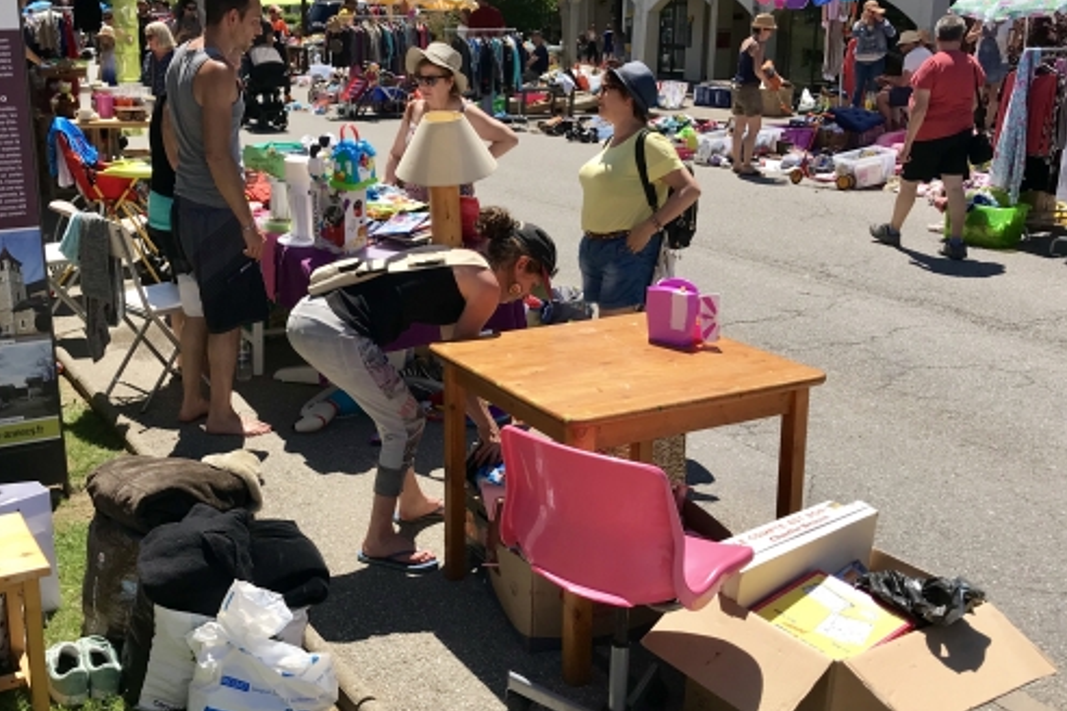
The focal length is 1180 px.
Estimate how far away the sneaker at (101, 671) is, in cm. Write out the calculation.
Opposite edges: (93, 635), (109, 697)
True size across the line of sight ~ 19.8 cm
Size in pixels = sqrt((109 - 93)**2 + (697 - 635)**2) = 64 px
Distance from the camera = focal length * true size / size in pixels = 1180 * 19.8 / 64 = 365.1 cm
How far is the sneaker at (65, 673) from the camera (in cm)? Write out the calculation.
Opposite edges: (64, 641), (72, 706)
True size across the line of sight ~ 19.8 cm
Size in pixels = sqrt((72 - 64)**2 + (706 - 641)**2) = 65 px
Distance from the camera = focal length * true size / size in pixels = 1180 * 19.8 / 65 = 359.4 cm
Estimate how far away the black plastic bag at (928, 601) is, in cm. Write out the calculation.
Opposite edges: (855, 585), (985, 599)
True size across the line of sight ~ 36.0 cm
Size in pixels = sqrt((985 - 855)**2 + (599 - 585)**2) = 131 px
Distance from the camera = focal length * true size / size in pixels = 1180 * 36.0 / 131 = 324.3 cm
